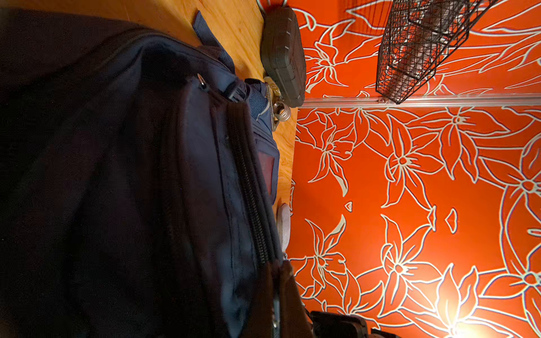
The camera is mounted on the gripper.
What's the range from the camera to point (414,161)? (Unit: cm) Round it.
78 cm
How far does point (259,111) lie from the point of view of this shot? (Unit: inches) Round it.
12 in
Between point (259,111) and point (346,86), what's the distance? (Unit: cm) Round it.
61 cm
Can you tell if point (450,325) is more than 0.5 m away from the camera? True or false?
true
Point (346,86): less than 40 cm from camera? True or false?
false
